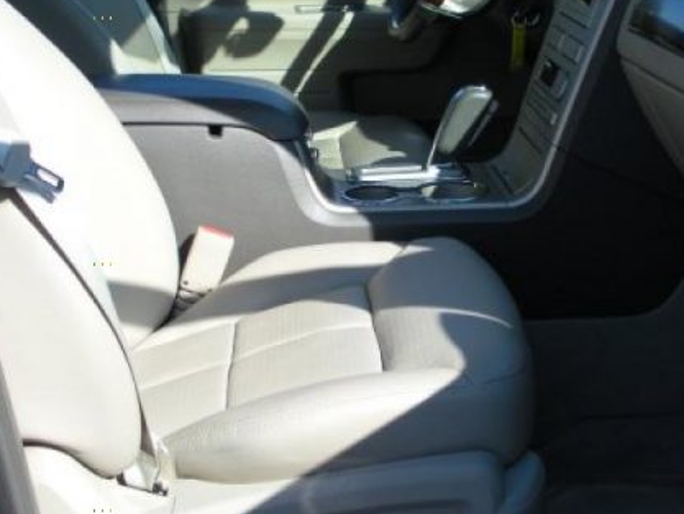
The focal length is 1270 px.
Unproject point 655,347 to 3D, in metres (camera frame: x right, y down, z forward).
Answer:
(0.54, 0.15, 2.16)

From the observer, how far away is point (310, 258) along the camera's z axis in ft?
6.78

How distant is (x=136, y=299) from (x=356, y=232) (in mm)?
462

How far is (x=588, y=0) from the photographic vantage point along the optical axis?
2.26 metres

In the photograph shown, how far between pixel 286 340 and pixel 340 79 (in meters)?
1.76

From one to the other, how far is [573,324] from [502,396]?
2.06 feet

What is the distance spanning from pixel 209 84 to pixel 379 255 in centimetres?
46

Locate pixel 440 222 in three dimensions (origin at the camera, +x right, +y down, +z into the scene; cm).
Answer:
(17, -6, 216)

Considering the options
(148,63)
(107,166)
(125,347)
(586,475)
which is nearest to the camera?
(125,347)

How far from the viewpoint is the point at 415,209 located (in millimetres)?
2181

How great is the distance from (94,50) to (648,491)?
4.63 ft

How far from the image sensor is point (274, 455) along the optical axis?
1514mm

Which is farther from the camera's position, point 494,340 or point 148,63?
point 148,63

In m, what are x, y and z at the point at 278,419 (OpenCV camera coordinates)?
(-0.07, 0.19, 1.52)

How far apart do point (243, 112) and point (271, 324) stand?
18.6 inches

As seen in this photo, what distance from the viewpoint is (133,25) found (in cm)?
304

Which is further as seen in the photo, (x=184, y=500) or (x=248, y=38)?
(x=248, y=38)

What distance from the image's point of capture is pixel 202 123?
2.14 metres

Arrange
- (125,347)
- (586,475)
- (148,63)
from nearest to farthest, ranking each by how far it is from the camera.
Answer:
(125,347) < (586,475) < (148,63)

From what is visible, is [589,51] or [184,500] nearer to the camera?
[184,500]

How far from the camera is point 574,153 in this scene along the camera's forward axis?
7.11 feet

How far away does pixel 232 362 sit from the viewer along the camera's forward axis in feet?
5.81

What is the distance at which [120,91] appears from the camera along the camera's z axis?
2.18 meters
